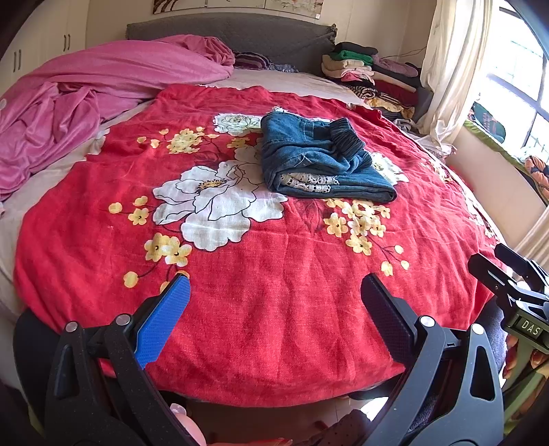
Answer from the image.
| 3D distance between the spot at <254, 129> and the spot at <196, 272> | 28.6 centimetres |
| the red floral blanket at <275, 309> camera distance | 15.6 centimetres |
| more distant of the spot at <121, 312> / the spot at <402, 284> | The spot at <402, 284> |
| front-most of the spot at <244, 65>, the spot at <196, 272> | The spot at <196, 272> |
